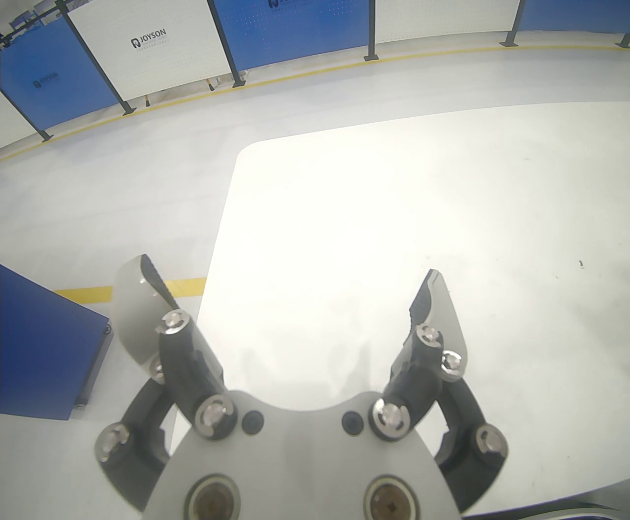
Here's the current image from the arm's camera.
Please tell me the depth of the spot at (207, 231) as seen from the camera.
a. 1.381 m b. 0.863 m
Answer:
a
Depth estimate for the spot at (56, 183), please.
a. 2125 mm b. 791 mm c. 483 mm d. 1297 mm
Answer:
a
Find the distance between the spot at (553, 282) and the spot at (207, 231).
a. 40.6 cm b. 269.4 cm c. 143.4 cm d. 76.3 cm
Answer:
c
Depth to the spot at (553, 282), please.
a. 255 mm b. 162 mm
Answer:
a
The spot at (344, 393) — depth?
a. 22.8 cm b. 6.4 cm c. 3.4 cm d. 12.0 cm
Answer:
a
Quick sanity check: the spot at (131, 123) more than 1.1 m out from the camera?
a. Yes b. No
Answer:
a
